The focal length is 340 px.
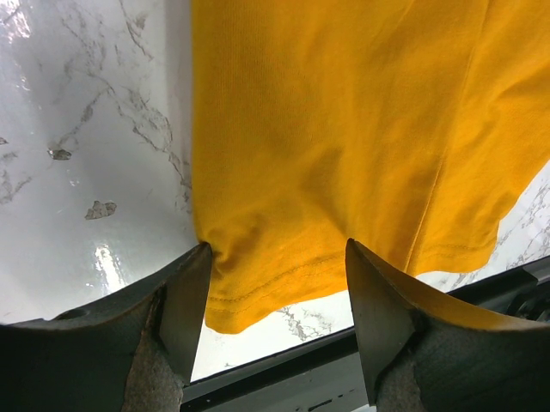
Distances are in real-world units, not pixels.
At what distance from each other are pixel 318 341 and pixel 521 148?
18.2 cm

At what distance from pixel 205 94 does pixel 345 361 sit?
24.7cm

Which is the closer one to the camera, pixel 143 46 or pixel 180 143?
pixel 143 46

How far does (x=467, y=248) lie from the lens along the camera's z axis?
0.225m

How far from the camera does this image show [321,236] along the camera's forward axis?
0.169m

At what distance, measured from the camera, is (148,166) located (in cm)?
11.9

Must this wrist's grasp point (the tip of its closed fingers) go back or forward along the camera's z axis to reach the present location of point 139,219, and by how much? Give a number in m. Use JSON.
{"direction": "back", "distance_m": 0.020}

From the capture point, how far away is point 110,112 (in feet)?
0.341

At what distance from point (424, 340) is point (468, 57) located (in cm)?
12.4

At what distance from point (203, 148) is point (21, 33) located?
58 mm

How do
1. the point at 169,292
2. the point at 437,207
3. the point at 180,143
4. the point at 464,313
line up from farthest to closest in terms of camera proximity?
1. the point at 437,207
2. the point at 180,143
3. the point at 169,292
4. the point at 464,313

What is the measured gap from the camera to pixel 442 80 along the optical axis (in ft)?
0.461

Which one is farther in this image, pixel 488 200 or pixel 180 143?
pixel 488 200

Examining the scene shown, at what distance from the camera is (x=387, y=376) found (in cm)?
9.1

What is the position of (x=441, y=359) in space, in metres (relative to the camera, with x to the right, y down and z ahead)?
(0.029, 0.028, 0.061)

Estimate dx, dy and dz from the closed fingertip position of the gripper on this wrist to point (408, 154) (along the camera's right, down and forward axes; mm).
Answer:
(63, -44, 11)

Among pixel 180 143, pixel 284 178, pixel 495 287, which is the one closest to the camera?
pixel 180 143

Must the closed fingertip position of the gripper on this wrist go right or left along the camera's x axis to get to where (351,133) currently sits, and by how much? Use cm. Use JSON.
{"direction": "right", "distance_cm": 3.2}

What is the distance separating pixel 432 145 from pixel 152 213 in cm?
12.9

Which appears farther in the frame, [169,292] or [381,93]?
[381,93]

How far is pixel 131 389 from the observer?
0.233 feet

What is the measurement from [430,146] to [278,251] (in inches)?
3.48

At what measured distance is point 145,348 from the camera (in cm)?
7.8

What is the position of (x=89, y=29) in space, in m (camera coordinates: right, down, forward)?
(-0.051, -0.048, 0.090)

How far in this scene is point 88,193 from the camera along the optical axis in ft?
0.380

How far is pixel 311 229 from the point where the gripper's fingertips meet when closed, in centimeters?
2.3

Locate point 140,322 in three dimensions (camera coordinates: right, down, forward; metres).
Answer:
(-0.031, 0.026, 0.075)
